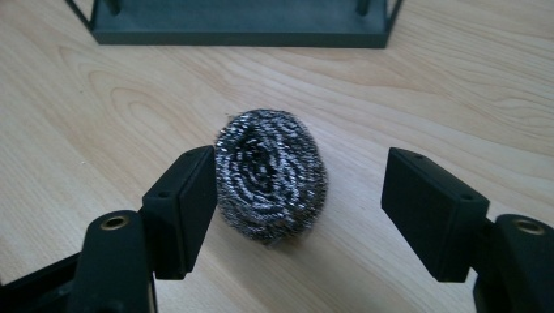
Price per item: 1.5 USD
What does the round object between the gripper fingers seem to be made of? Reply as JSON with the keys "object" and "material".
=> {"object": "round scourer", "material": "metal"}
What's the range from the camera to the spot at pixel [468, 94] in inches? No need to be exact.
=> 7
Along the viewing direction, how far away is the scourer at [272, 172] in inches? No need to be exact.
=> 5
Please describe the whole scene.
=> Two black gripper fingers reach in from the lower left and lower right over a pale tabletop. A round, silvery scrubbing pad sits between them, closer to the left finger. At the top edge, part of a dark, flat-edged object is visible.
What's the range from the camera to the spot at pixel [182, 243] in inches? No need to be exact.
=> 3
Is the spot at pixel [295, 243] nearer than 4 in to the camera or not?
=> no
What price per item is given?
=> The price given is 1.5 USD per item.
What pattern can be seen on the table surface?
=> The table surface has a light wood grain pattern.
